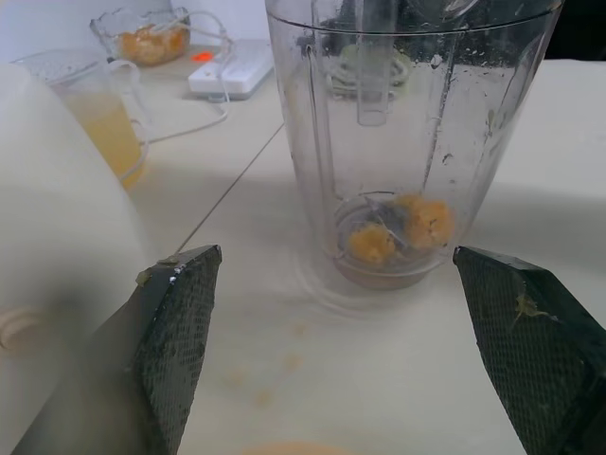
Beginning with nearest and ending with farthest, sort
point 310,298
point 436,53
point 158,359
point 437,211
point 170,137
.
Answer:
point 158,359, point 436,53, point 437,211, point 310,298, point 170,137

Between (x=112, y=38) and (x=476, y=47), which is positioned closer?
(x=476, y=47)

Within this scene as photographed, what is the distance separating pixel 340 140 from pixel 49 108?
0.121 m

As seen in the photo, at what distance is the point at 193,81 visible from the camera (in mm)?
483

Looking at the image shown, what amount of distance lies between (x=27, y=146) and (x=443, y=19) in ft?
0.491

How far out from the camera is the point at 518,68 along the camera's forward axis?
0.137 metres

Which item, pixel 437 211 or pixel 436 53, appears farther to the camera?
pixel 437 211

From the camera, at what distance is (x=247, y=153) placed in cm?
38.6

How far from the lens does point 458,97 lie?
140mm

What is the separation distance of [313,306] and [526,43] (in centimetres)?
17.5

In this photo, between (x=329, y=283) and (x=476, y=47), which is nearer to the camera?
(x=476, y=47)

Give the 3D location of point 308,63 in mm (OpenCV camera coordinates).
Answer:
(3, -63, 144)

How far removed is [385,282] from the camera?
0.753ft

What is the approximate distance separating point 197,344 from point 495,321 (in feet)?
0.210

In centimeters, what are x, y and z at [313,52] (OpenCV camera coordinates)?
(0.5, -6.6, 13.9)

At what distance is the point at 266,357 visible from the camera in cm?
21.7

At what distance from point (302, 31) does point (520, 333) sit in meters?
0.121

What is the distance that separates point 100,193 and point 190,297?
0.118 meters

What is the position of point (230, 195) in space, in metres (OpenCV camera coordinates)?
(-0.063, -0.030, 0.337)

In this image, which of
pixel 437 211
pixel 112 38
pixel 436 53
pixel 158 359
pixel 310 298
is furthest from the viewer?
pixel 112 38

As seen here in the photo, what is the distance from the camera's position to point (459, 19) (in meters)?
0.116

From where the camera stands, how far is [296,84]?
15.5 centimetres

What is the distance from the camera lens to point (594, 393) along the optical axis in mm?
55
